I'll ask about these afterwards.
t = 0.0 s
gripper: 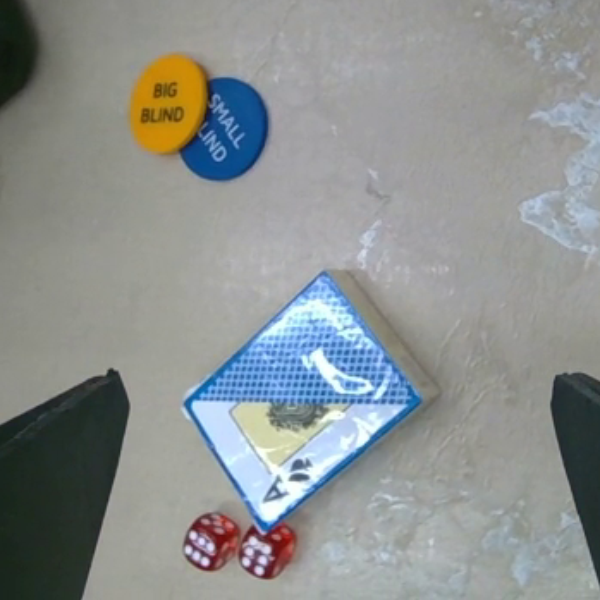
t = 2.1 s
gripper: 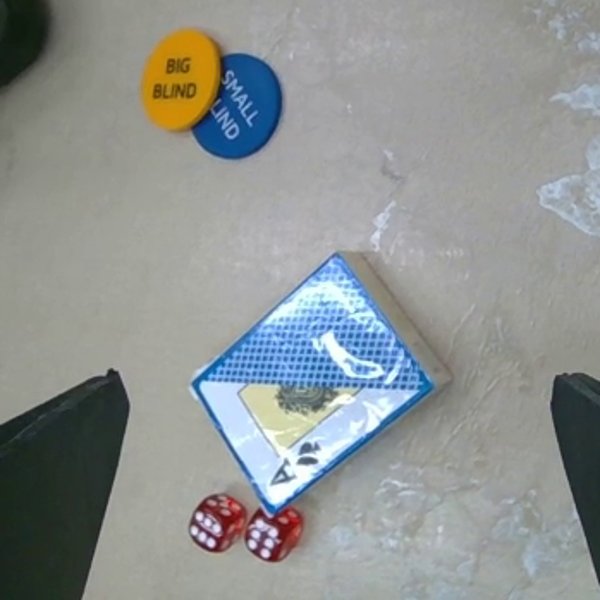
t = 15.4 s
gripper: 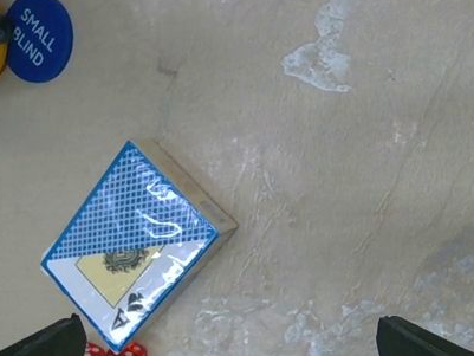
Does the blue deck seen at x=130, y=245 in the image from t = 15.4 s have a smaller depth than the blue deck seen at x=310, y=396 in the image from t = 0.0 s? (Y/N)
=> Y.
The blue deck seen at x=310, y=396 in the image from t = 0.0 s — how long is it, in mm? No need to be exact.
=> Approx. 94 millimeters.
